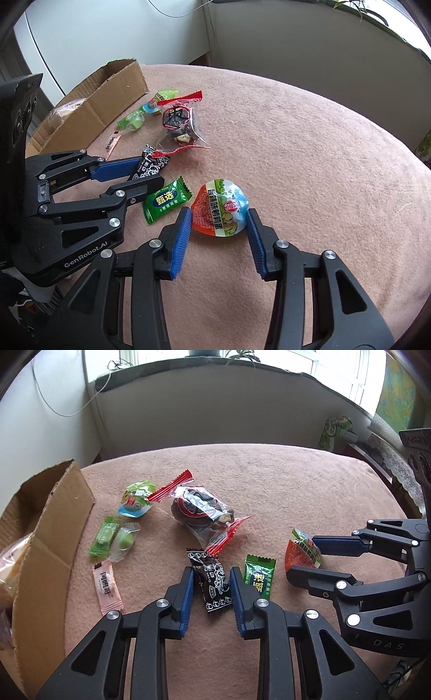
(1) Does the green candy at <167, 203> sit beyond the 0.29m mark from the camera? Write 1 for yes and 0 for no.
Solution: 0
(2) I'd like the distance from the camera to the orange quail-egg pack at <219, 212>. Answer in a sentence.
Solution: The distance from the camera to the orange quail-egg pack at <219, 212> comes out to 0.112m.
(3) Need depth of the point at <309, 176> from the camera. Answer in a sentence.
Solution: In camera coordinates, the point at <309, 176> has a depth of 0.134m.
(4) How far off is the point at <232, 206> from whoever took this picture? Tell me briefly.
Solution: The depth at the point at <232, 206> is 0.112m.
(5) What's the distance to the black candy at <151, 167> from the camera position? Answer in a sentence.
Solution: The camera is separated from the black candy at <151, 167> by 0.148m.
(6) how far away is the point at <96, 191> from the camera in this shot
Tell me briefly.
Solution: The depth at the point at <96, 191> is 0.152m.
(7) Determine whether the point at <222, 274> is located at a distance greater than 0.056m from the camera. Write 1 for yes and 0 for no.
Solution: 1
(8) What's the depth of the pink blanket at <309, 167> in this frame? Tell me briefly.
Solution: The pink blanket at <309, 167> is at a depth of 0.138m.
